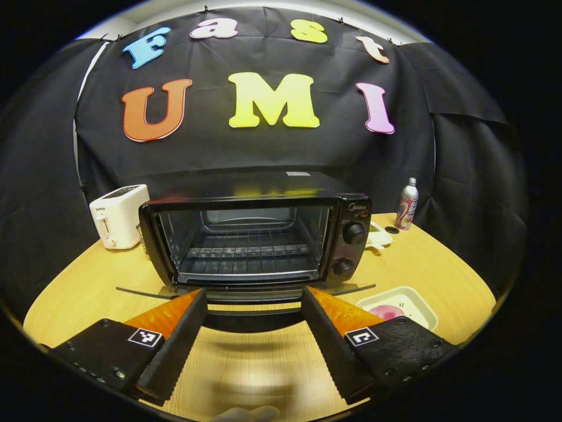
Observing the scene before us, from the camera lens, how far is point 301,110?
0.570m

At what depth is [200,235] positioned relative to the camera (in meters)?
0.384

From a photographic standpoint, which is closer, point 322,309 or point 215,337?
point 322,309

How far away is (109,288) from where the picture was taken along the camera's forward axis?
0.216m

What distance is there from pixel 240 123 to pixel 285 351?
66.1cm

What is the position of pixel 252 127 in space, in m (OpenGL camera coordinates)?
(-0.086, 0.314, -0.557)

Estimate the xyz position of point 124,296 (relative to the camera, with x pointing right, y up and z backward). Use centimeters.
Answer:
(-27.5, -17.6, -21.3)

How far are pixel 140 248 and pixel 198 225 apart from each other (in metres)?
0.181

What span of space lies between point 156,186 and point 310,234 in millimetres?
549

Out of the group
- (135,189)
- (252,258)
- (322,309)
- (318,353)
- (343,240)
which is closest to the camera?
(322,309)

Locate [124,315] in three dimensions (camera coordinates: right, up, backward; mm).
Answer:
(-246, -193, -174)

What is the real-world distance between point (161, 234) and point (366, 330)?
0.263 meters

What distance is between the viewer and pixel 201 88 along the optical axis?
0.485m

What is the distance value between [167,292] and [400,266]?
0.479 meters

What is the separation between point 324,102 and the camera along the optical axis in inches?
22.64

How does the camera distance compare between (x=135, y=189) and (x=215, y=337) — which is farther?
(x=135, y=189)

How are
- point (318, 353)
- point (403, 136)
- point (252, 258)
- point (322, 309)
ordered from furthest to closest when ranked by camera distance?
1. point (403, 136)
2. point (252, 258)
3. point (318, 353)
4. point (322, 309)

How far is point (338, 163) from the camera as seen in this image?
25.44 inches

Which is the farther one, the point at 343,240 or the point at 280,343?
the point at 343,240

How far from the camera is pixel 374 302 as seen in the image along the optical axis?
0.257 meters

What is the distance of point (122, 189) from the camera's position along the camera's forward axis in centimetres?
42.5

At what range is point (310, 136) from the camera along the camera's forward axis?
59.9 centimetres

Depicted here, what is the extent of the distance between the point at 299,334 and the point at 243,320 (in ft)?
0.428
